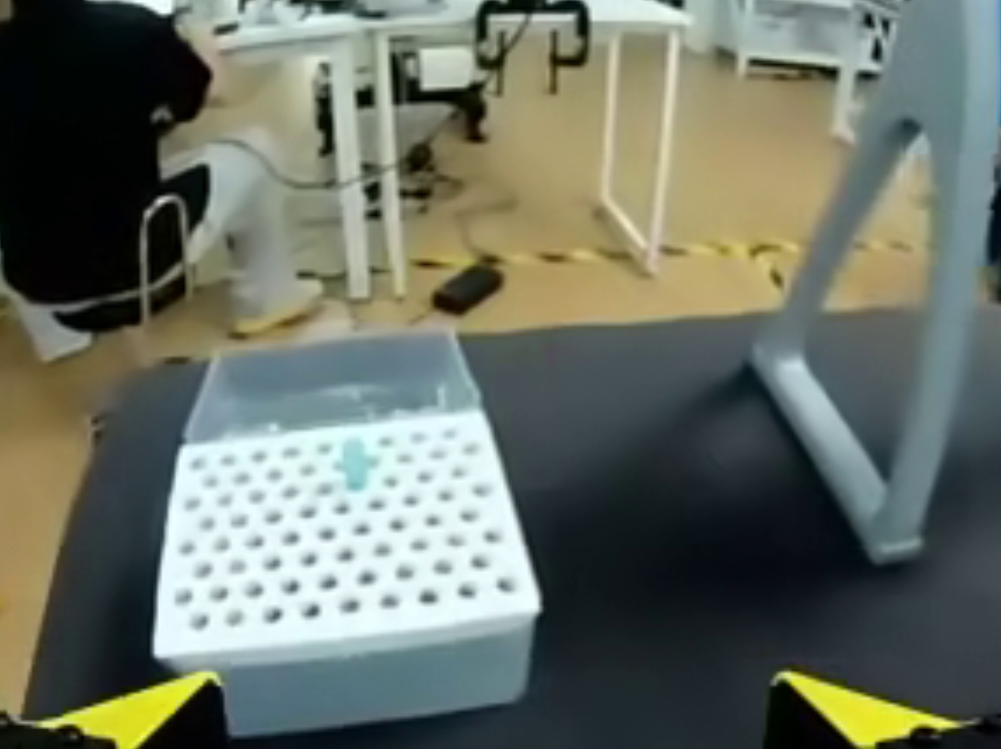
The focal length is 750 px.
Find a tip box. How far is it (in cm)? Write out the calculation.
Pixel: (348, 558)
Edge pixels: (160, 556), (515, 511)
Size in pixels = √((515 − 160)² + (556 − 511)²) = 358 px
Physical size ≈ 13.1 cm
Distance = focal length × physical size ÷ size in pixels = 750 × 13.1 ÷ 358 = 27.4 cm
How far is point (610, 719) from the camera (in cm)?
27.2
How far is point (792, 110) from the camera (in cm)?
344.5
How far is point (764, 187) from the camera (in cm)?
260.2
